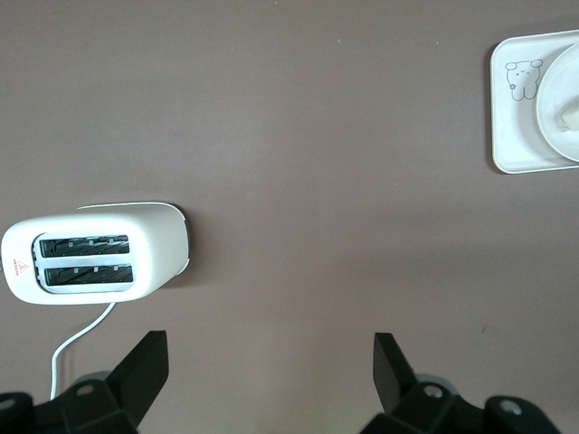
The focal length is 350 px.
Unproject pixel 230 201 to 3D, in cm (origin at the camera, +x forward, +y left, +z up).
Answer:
(63.0, 11.1, 3.5)

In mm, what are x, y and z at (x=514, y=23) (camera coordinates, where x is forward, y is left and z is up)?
(574, -366, 327)

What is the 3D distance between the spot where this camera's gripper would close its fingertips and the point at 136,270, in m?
0.384

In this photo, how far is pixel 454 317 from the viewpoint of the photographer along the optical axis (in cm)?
64.5

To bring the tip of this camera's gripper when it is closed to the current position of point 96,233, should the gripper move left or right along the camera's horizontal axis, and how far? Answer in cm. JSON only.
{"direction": "left", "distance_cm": 26.3}

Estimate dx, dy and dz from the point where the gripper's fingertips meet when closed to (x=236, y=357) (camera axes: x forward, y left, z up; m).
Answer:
(0.506, 0.097, -0.200)

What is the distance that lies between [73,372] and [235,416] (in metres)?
0.332

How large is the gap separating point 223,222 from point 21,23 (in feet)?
1.595

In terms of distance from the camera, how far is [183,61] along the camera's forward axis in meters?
0.600

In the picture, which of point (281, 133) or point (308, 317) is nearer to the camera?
point (281, 133)

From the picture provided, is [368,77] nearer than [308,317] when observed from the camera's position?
Yes

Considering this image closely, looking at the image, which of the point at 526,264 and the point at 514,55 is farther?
the point at 526,264

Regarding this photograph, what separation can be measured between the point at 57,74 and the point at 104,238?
1.085ft

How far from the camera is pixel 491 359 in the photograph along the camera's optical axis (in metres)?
0.653

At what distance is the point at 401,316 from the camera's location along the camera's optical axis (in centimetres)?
64.8

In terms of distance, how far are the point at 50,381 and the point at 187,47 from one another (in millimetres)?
691

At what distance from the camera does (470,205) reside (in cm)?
61.6

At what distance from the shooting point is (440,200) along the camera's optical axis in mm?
617

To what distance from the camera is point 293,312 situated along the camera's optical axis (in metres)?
0.654

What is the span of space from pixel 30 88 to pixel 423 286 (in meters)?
0.788

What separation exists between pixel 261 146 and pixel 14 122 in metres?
0.449

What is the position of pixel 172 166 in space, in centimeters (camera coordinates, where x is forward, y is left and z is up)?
(62.5, 21.4, 9.7)

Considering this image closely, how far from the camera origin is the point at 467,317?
64.4cm

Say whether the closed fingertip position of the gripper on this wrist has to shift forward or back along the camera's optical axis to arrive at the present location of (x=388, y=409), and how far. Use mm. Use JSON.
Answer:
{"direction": "back", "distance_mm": 38}

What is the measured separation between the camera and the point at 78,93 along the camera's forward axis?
2.012ft
